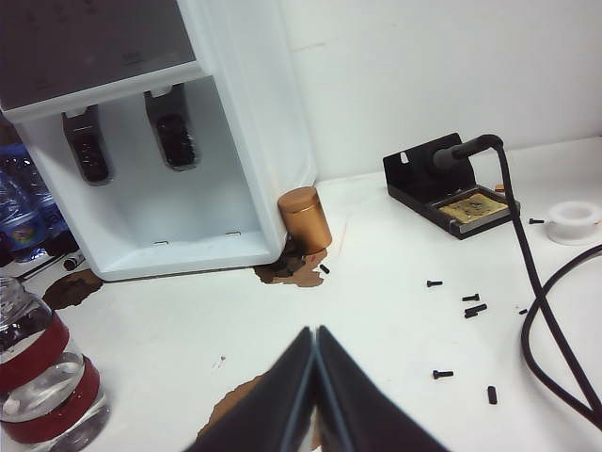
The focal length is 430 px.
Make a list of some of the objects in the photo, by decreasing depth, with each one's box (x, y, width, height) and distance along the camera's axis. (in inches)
- blue plastic water bottle: [0, 170, 49, 93], 26.4 in
- copper metal cup: [277, 186, 55, 68], 18.3 in
- black soldering iron: [432, 135, 71, 37], 18.3 in
- white water dispenser: [0, 0, 316, 281], 16.9 in
- white plastic spool: [547, 201, 55, 45], 15.6 in
- clear glass jar: [0, 277, 110, 175], 11.3 in
- black screw: [487, 386, 11, 19], 10.8 in

